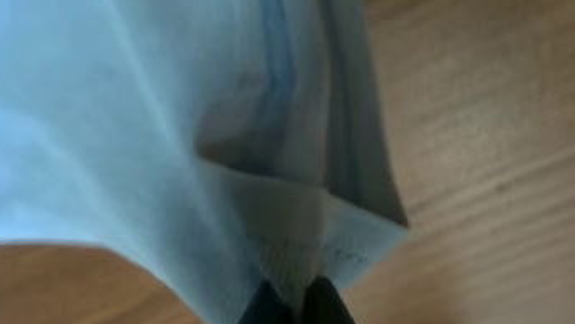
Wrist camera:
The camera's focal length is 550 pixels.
Input: From where this photo was taken, how far away is pixel (431,202)?
Output: It's roughly 10.1 in from the lens.
Input: Do you think pixel (183,282) or pixel (151,39) is closer to the camera?
Output: Pixel (151,39) sits closer.
Input: What depth does the camera see pixel (396,59) at?
Output: Roughly 8.6 in from the viewpoint.
Input: Work out how far pixel (332,0) is from the camera's viewpoint.
Output: The depth is 8.0 in.
Input: Along the viewing direction, how far away is pixel (376,9)?
Output: About 8.1 in.
Input: I want to know how far pixel (218,76) is from the camera.
Output: It's 9.0 in away.
